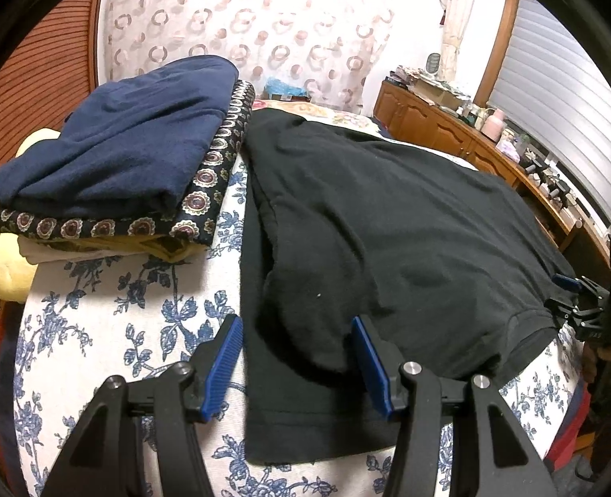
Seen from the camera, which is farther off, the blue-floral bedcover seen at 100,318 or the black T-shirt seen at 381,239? the black T-shirt
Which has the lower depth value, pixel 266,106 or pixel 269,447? pixel 269,447
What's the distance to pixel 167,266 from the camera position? 134 mm
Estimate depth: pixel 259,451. 77 mm
